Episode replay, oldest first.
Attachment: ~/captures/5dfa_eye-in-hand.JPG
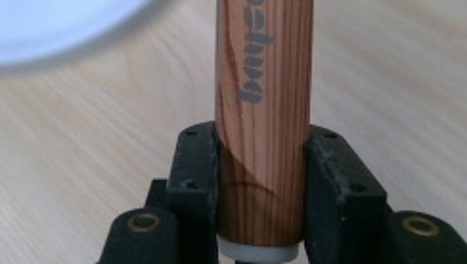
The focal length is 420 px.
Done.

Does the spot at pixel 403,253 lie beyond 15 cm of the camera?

no

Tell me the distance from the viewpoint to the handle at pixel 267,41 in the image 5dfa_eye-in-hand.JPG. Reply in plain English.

8.7 cm or so.

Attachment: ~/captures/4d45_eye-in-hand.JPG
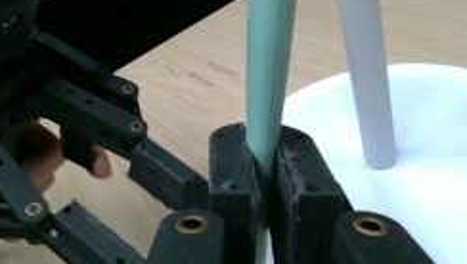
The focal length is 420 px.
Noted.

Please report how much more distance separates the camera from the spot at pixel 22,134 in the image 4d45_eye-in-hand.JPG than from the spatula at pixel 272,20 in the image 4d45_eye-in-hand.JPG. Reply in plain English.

13.4 cm farther.

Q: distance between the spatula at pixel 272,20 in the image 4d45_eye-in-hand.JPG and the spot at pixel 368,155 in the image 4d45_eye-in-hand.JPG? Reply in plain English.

Best guess: 20.2 cm.

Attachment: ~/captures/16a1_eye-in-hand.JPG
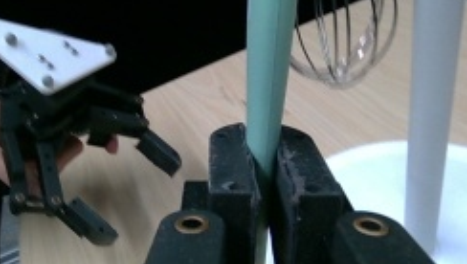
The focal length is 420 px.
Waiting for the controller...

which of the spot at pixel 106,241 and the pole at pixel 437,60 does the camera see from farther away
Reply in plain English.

I'd go with the spot at pixel 106,241.

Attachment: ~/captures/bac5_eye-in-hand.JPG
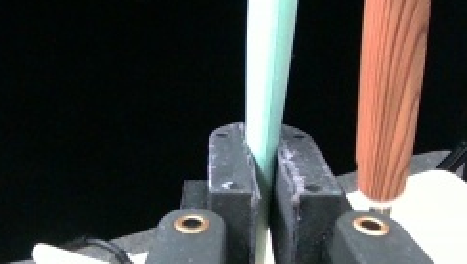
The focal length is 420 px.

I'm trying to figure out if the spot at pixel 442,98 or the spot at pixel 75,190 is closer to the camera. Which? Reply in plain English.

The spot at pixel 75,190 is in front.

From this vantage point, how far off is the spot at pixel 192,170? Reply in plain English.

Around 126.6 cm.

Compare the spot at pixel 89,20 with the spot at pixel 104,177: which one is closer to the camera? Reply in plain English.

The spot at pixel 89,20 is closer.

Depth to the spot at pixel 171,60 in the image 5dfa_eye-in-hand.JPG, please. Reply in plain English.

I'd say 19.2 cm.

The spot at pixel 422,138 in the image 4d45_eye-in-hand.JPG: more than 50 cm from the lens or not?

no

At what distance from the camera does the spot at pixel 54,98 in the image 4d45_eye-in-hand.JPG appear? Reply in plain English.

18.1 cm.

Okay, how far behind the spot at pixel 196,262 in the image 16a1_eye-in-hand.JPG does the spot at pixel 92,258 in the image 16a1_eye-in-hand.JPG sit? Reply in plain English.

Something like 27.7 cm.

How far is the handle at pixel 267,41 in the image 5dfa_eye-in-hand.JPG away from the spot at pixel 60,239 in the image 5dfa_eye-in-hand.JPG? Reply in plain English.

13.1 cm or so.

